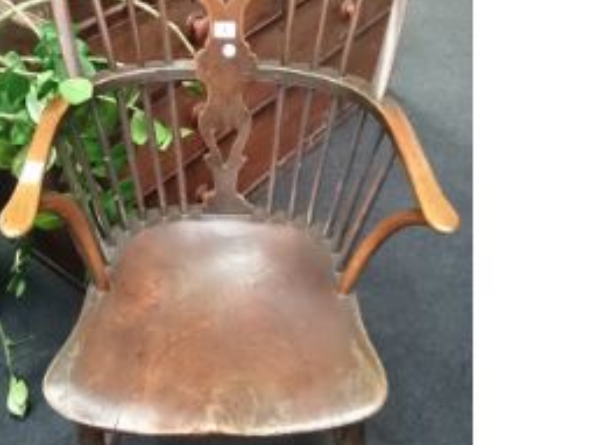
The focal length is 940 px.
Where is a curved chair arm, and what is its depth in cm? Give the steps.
Location: (420, 185)
Edge pixels: (350, 292), (404, 110)
Size in pixels = sqrt((404 - 350)^2 + (292 - 110)^2) = 190 px
Actual size ≈ 23.5 cm
Distance = focal length * actual size / size in pixels = 940 * 23.5 / 190 = 116.3 cm
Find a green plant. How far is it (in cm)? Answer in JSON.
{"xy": [19, 117], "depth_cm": 135.9}
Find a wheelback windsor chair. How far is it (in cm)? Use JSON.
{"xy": [222, 245], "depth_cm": 141.3}
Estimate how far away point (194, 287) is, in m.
1.340
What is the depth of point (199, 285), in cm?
134.3
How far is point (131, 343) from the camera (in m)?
1.256
